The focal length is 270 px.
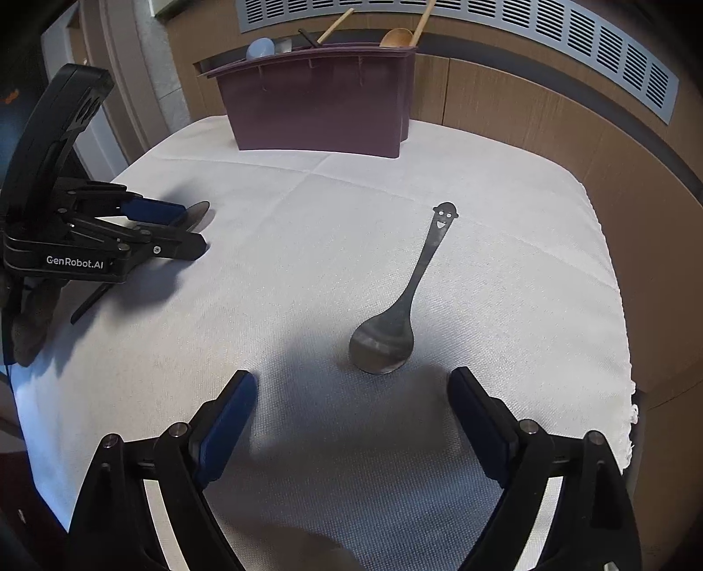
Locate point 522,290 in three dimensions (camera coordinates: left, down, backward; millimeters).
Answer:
(-100, -5, -135)

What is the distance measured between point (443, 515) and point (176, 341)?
15.6 cm

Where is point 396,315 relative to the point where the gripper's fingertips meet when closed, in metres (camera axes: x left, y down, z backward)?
(-0.021, -0.028, -0.002)

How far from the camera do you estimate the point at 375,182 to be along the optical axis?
19.4cm

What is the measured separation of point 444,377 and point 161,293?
0.173m

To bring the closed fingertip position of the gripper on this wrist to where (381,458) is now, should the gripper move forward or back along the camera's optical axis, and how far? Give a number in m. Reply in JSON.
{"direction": "back", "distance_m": 0.034}

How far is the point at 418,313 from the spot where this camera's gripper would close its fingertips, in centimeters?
4.4

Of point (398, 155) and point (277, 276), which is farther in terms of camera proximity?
point (398, 155)

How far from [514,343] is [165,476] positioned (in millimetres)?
151

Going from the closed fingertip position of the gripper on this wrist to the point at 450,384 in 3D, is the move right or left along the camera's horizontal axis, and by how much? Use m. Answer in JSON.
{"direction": "right", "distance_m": 0.042}

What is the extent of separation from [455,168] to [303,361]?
201 mm

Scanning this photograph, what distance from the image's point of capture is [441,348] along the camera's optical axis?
12.0cm

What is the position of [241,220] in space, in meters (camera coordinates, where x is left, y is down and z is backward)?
(0.078, -0.056, -0.178)

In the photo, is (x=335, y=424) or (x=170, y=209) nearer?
(x=335, y=424)

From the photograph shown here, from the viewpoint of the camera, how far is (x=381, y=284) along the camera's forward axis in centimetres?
14.1

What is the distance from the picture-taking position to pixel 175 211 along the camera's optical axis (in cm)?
17.5

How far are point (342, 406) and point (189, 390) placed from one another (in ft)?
0.252

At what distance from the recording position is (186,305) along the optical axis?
140 millimetres

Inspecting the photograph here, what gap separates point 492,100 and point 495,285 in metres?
0.246

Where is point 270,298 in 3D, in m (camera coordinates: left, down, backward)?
(0.042, 0.000, -0.140)

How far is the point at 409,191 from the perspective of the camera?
186 mm

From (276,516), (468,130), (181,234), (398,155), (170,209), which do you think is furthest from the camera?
(468,130)

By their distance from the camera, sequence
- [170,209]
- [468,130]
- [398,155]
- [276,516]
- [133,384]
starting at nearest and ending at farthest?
[276,516], [133,384], [170,209], [398,155], [468,130]

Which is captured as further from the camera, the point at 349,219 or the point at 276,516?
the point at 349,219

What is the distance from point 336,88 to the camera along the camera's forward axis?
169mm

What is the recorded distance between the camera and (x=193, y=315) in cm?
13.6

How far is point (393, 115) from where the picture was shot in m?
0.180
